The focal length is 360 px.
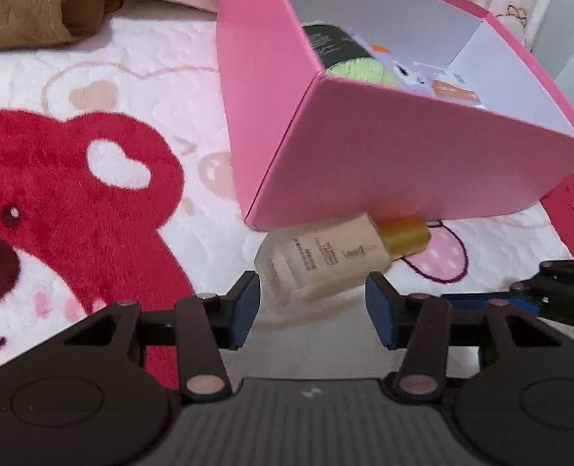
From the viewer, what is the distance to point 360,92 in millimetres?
116

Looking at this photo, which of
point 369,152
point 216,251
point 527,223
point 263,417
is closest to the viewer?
point 263,417

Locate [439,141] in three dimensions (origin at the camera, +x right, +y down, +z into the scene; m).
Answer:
(0.069, -0.041, 0.153)

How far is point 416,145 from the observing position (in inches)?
5.96

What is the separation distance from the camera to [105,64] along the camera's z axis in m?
0.211

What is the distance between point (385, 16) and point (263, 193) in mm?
238

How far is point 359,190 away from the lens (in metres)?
0.174

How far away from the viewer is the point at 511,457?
41 millimetres

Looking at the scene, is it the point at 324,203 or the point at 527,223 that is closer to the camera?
the point at 324,203

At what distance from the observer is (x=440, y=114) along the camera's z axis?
5.30 inches

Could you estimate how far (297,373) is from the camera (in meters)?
0.156

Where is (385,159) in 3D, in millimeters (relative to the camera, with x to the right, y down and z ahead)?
(44, -32, 156)

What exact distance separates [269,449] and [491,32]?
0.396m

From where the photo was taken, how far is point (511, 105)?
0.284 metres

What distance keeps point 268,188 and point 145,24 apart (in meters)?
0.208

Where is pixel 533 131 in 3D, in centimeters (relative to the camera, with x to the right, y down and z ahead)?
(13.6, -5.4, 16.4)

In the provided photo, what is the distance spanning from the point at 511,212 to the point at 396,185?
6.66 inches

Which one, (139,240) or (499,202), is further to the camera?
(499,202)

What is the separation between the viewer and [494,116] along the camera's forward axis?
0.144m

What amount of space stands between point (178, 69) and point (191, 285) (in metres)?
0.161

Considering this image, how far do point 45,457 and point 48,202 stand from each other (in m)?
0.143

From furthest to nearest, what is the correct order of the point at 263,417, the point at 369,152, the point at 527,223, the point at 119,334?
1. the point at 527,223
2. the point at 369,152
3. the point at 119,334
4. the point at 263,417

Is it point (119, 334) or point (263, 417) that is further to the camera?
point (119, 334)
